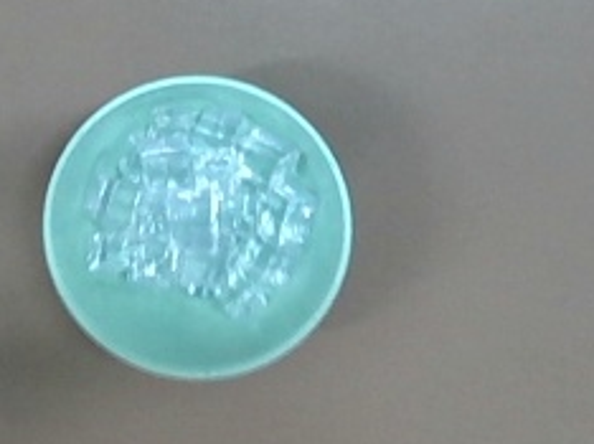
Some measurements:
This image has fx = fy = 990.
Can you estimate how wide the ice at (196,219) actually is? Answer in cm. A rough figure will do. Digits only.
10

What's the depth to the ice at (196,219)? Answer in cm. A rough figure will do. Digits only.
45

